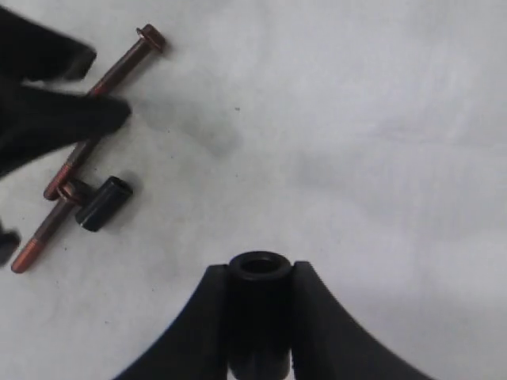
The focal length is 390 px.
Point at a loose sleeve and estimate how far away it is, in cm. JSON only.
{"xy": [104, 203], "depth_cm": 24.3}
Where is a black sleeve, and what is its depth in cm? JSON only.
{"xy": [261, 317], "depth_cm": 10.7}
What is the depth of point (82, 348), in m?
0.255
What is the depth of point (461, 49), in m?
0.229
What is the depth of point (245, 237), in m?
0.244
